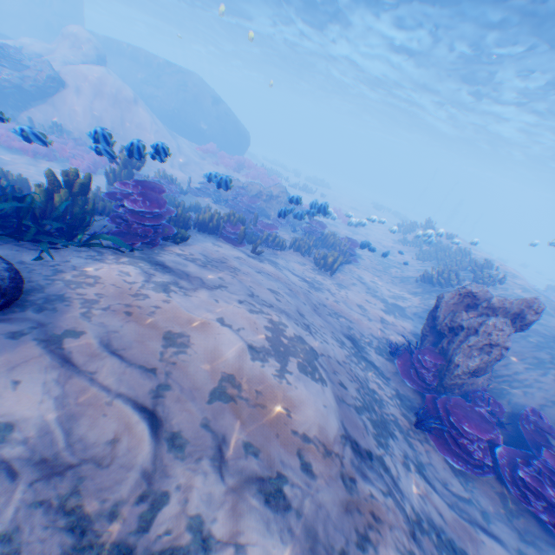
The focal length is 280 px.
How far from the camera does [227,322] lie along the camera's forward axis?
4070mm

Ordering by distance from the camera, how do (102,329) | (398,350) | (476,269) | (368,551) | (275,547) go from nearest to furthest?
(275,547) < (368,551) < (102,329) < (398,350) < (476,269)

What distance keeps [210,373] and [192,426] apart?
25.5 inches

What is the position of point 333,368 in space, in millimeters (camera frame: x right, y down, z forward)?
(978, 1584, 4852)

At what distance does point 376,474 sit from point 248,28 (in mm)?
39044

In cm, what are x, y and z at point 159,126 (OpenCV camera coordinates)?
(-757, -975, 1788)

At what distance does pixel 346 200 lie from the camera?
33.8 m

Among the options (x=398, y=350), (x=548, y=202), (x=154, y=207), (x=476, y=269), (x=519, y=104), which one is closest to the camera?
(x=154, y=207)

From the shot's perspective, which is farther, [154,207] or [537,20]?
[537,20]

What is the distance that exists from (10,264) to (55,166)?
11.5 meters

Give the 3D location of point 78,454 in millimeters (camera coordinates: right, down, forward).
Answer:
(-1486, 1324, 2072)

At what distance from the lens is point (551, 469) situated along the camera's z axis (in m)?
4.68

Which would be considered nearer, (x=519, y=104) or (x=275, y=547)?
(x=275, y=547)

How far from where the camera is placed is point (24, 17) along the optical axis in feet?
87.7

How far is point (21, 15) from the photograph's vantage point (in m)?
26.8

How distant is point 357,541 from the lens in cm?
252

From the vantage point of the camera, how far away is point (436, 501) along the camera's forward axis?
4.18 meters

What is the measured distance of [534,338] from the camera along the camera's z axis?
8.20 meters

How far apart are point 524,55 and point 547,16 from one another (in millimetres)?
3988

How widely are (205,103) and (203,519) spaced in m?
30.0

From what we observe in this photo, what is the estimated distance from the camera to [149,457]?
7.27 feet

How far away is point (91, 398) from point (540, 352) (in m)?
10.2

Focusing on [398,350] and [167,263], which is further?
[398,350]
